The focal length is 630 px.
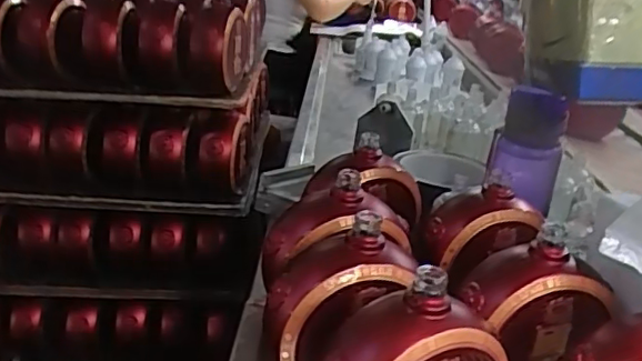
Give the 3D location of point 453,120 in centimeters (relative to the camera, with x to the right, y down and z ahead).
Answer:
(22.4, -10.2, 105.6)

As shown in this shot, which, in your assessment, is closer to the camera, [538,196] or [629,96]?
[629,96]

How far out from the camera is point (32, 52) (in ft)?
3.118

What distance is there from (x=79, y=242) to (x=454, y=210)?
0.729m

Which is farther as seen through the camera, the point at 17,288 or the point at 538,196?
the point at 17,288

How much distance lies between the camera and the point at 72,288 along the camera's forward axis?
3.646 ft

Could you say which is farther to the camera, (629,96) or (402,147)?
(402,147)

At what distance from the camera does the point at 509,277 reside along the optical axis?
0.509 meters

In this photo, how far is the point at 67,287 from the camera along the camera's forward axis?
1106 millimetres

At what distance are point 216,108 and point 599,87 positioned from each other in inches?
24.68

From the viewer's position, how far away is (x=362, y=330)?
1.386 ft

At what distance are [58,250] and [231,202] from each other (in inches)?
12.95

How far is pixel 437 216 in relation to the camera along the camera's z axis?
629mm

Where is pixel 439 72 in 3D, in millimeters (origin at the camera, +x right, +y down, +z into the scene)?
(313, -285, 1649)

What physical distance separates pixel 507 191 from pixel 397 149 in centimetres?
29.0

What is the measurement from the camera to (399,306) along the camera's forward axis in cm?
41.9

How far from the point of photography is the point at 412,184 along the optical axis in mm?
712

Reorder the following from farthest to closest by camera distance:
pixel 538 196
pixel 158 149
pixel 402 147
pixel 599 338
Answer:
pixel 158 149
pixel 402 147
pixel 538 196
pixel 599 338

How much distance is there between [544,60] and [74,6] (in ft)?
2.588

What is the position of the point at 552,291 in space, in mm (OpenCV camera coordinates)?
(179, 86, 488)

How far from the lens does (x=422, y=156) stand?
879 mm

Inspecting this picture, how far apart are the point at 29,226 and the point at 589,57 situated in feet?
3.085

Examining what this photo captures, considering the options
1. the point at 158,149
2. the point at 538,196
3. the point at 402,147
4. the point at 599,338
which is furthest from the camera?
the point at 158,149
